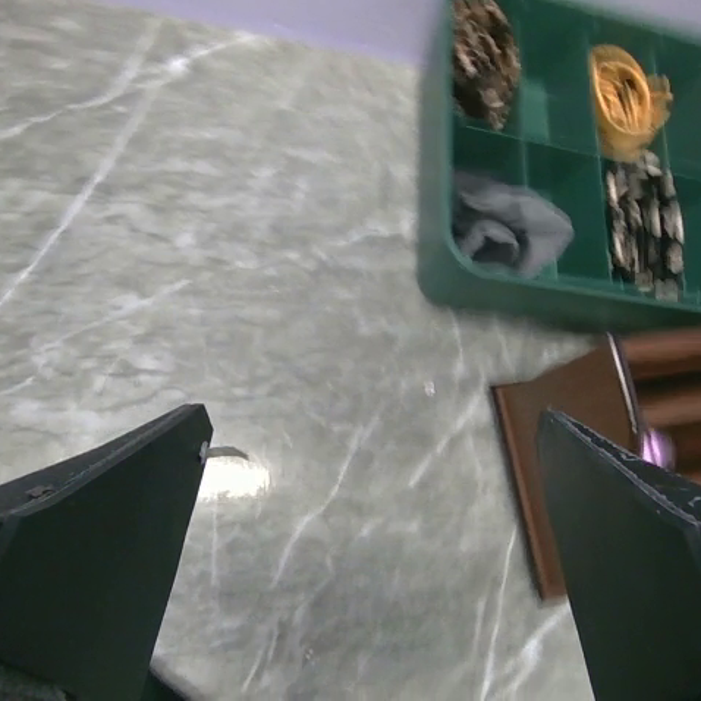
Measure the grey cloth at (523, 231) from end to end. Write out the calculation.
True size ≈ 7.3 cm
Opposite edges: (454, 210), (566, 244)
Size in the image = √((566 − 454)² + (244 − 210)²) = 117 px
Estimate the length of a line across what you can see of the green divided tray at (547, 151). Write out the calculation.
True size ≈ 24.2 cm
Opposite edges: (588, 329), (642, 26)
Size in the image = √((642 − 588)² + (329 − 26)²) = 308 px
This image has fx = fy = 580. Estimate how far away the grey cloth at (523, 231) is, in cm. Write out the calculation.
Distance = focal length × true size / size in the image = 580 × 7.3 / 117 = 36.2 cm
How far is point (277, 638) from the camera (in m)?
0.330
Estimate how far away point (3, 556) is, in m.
0.072
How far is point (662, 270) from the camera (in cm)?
40.5
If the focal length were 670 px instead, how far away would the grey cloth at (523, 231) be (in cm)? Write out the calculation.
Distance = focal length × true size / size in the image = 670 × 7.3 / 117 = 41.8 cm
